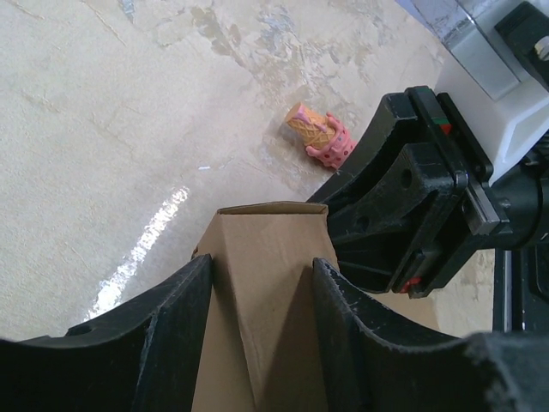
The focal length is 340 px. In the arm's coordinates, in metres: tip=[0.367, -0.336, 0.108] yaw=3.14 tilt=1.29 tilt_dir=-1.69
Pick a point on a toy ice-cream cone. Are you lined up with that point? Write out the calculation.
Toy ice-cream cone: at (310, 124)
Where the gripper would land if lowered straight down: (212, 297)
Offset right in the picture ≈ 0.064 m
Offset up in the picture ≈ 0.142 m
Picture right, in the arm's axes = (cos(yaw), sin(yaw)) = (cos(3.14), sin(3.14)) = (-1.000, 0.002)
Picture up, in the arm's axes = (-sin(yaw), cos(yaw)) = (-0.002, -1.000)
Move = offset right · picture right + offset up · picture up = 0.064 · (-1.000, 0.002) + 0.142 · (-0.002, -1.000) = (-0.064, -0.142) m
Goal = tip + move = (0.367, -0.336) + (-0.064, -0.142) = (0.303, -0.478) m
Length of the move = √((-0.064)² + (-0.142)²) = 0.156 m
Lined up (within 0.02 m)? 0.156 ≥ 0.02, so no
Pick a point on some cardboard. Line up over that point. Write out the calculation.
Cardboard: at (260, 360)
Where the gripper would land if lowered straight down: (212, 297)
Offset right in the picture ≈ -0.004 m
Offset up in the picture ≈ -0.039 m
Picture right, in the arm's axes = (cos(yaw), sin(yaw)) = (cos(3.14), sin(3.14)) = (-1.000, 0.002)
Picture up, in the arm's axes = (-sin(yaw), cos(yaw)) = (-0.002, -1.000)
Move = offset right · picture right + offset up · picture up = -0.004 · (-1.000, 0.002) + (-0.039) · (-0.002, -1.000) = (0.004, 0.039) m
Goal = tip + move = (0.367, -0.336) + (0.004, 0.039) = (0.371, -0.297) m
Length of the move = √(0.004² + 0.039²) = 0.039 m
Lined up to begin with (within 0.02 m)? 0.039 ≥ 0.02, so no
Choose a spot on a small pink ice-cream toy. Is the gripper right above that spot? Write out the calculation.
Small pink ice-cream toy: at (328, 143)
Where the gripper would land if lowered straight down: (212, 297)
Offset right in the picture ≈ 0.083 m
Offset up in the picture ≈ 0.129 m
Picture right, in the arm's axes = (cos(yaw), sin(yaw)) = (cos(3.14), sin(3.14)) = (-1.000, 0.002)
Picture up, in the arm's axes = (-sin(yaw), cos(yaw)) = (-0.002, -1.000)
Move = offset right · picture right + offset up · picture up = 0.083 · (-1.000, 0.002) + 0.129 · (-0.002, -1.000) = (-0.083, -0.129) m
Goal = tip + move = (0.367, -0.336) + (-0.083, -0.129) = (0.284, -0.465) m
Length of the move = √((-0.083)² + (-0.129)²) = 0.153 m
Lined up (within 0.02 m)? 0.153 ≥ 0.02, so no
